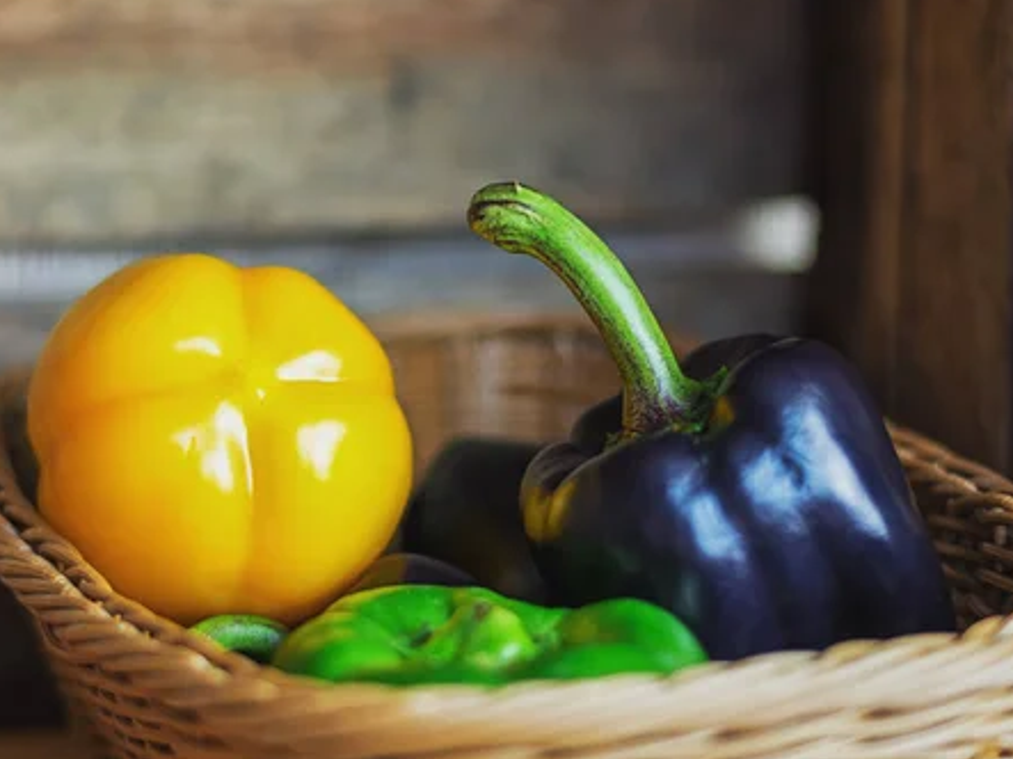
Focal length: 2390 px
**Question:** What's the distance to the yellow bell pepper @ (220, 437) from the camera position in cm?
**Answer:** 50.6 centimetres

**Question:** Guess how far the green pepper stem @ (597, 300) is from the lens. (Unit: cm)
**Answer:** 50.5 centimetres

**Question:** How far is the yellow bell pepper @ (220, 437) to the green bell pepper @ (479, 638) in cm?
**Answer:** 8.3 centimetres

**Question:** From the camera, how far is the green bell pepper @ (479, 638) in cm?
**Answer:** 45.4 centimetres

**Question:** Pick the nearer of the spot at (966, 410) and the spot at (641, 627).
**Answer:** the spot at (641, 627)

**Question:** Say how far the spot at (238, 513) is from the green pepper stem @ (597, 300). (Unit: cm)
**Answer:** 8.9 centimetres

